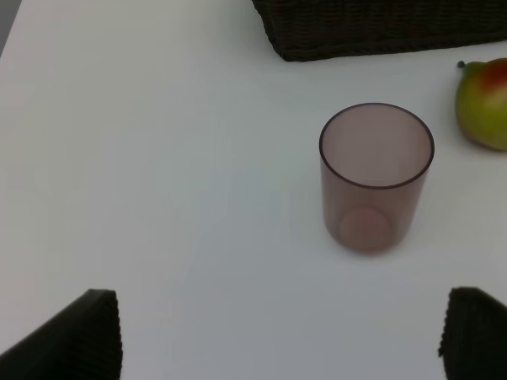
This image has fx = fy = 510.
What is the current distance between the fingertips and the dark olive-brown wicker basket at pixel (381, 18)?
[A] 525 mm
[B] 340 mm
B
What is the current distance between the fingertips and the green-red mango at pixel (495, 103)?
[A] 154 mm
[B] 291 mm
B
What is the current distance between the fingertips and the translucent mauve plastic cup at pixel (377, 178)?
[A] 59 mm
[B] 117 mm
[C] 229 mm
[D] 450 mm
C
